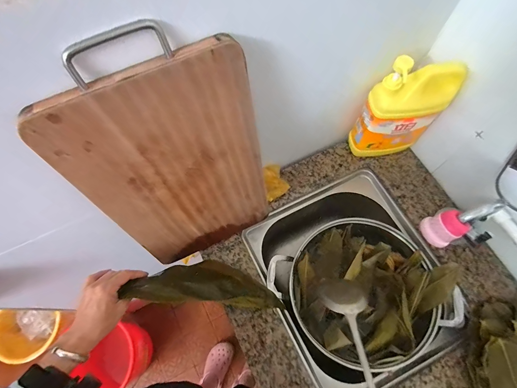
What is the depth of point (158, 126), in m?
0.405
